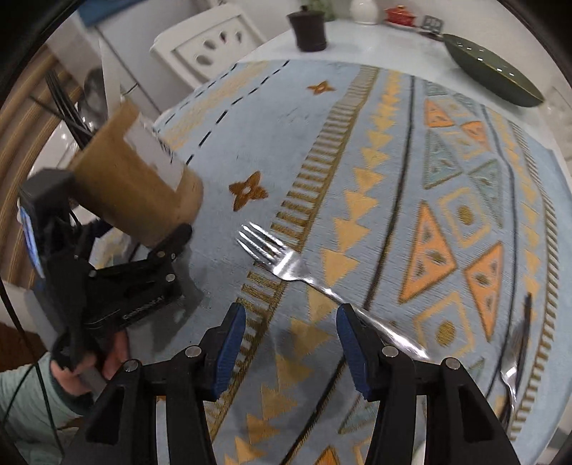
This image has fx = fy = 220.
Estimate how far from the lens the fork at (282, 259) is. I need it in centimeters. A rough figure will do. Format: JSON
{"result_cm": 17}
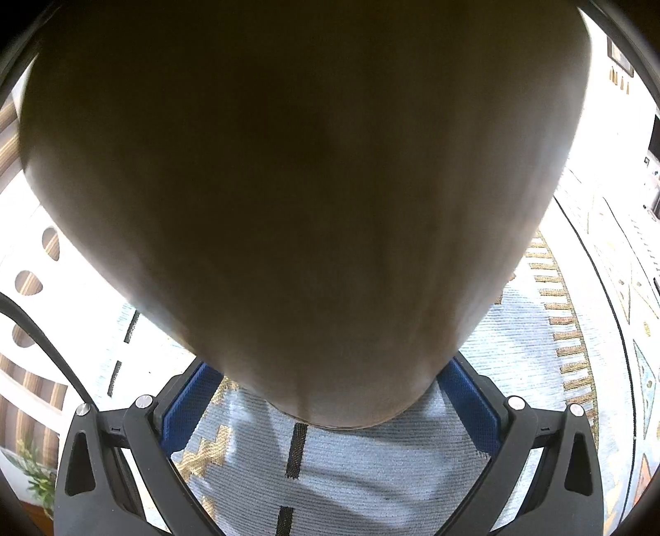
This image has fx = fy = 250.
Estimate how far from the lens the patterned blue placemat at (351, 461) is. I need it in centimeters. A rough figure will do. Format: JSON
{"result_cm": 9}
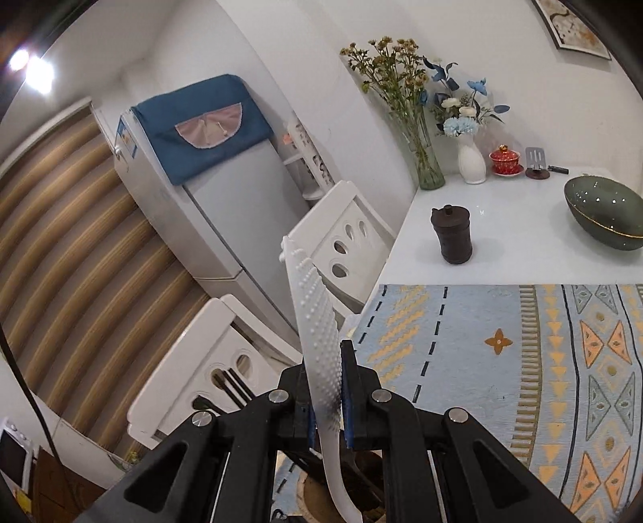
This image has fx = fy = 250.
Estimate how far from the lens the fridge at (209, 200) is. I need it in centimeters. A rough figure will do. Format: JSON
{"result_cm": 84}
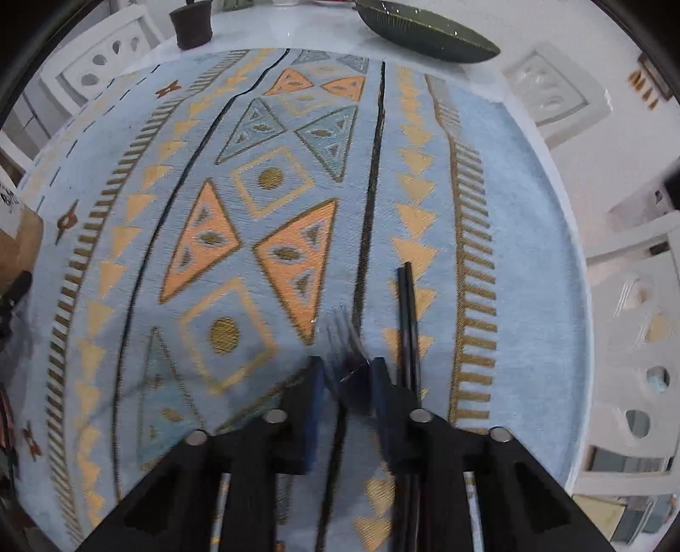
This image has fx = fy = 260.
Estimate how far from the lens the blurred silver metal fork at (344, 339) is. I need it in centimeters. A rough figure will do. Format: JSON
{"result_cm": 13}
